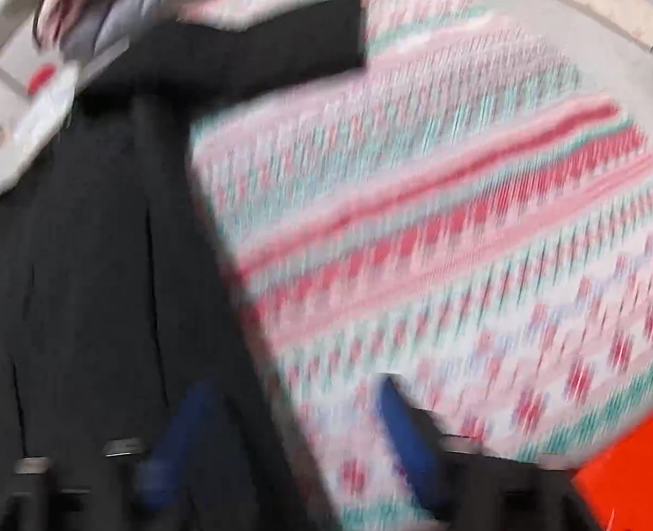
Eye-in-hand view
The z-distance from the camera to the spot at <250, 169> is 221 millimetres.
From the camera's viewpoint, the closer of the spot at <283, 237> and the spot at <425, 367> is the spot at <425, 367>.
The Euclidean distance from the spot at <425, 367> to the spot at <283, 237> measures 107 millimetres.
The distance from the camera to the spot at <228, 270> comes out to 203 millimetres.
